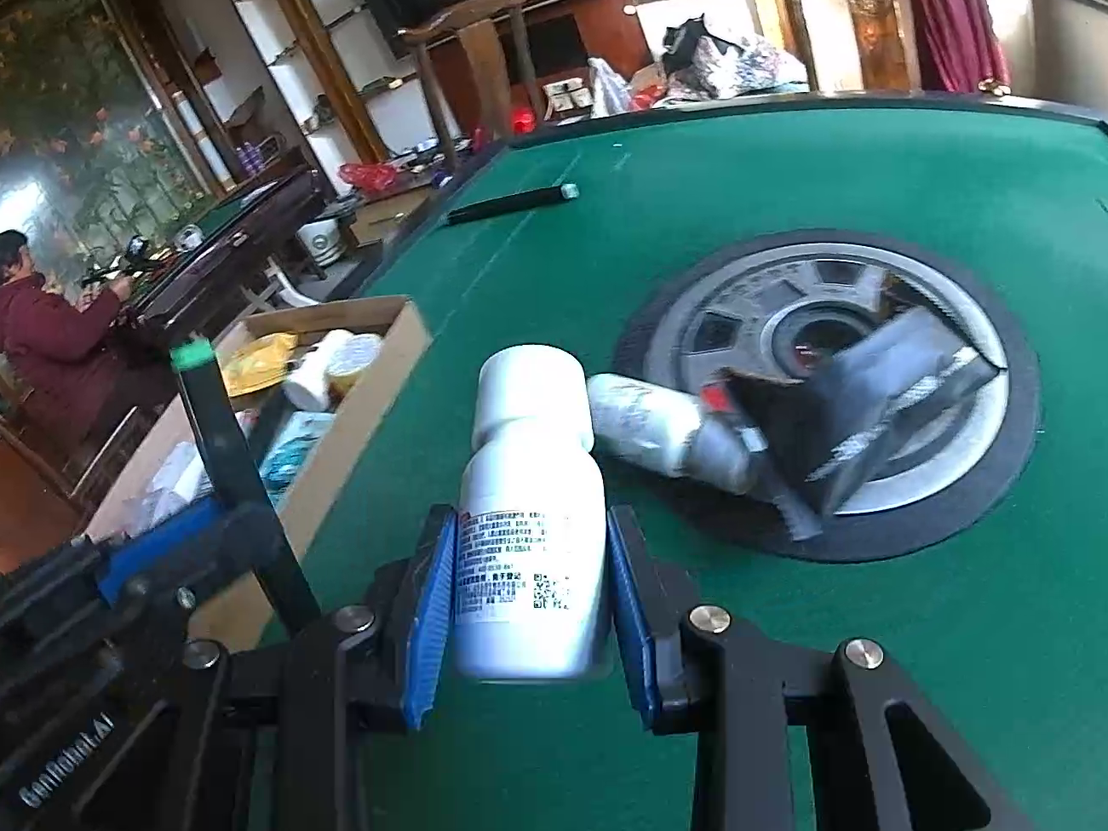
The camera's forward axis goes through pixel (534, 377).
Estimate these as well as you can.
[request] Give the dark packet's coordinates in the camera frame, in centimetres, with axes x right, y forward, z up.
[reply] (11.8, 16.1, -0.7)
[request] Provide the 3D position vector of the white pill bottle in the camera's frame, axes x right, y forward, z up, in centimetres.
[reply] (0.1, 10.2, -2.6)
